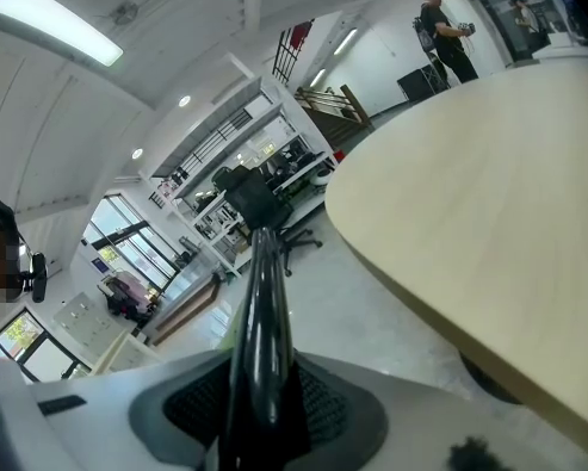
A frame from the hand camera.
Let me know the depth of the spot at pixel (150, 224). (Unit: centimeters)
about 635.9 centimeters
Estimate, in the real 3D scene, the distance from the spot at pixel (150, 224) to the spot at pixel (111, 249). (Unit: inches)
about 103.3 inches
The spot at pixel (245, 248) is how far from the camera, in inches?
about 106.9 inches
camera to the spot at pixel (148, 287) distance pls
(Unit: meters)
about 4.426 meters
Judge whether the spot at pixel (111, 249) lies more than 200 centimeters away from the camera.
yes
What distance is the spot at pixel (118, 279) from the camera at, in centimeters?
about 306.9 centimeters
